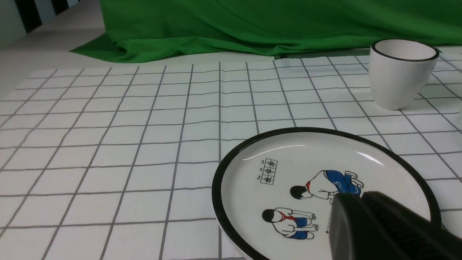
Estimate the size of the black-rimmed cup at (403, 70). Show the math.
Real size ≈ 9.1 cm
Edge pixels: (402, 108), (405, 40)
Size in the image = √((405 - 402)² + (108 - 40)²) = 68 px
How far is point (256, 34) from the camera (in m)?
0.616
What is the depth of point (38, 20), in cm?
81.9
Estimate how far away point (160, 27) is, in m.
0.620
